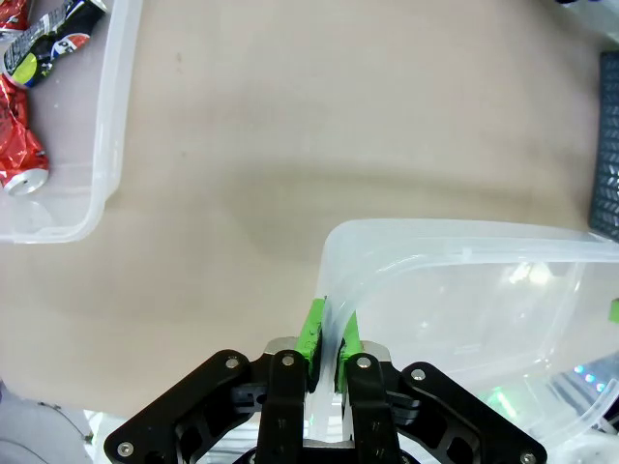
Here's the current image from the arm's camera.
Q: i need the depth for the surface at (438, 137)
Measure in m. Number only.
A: 0.341
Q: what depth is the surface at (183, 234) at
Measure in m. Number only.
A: 0.330
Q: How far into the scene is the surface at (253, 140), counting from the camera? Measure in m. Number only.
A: 0.315
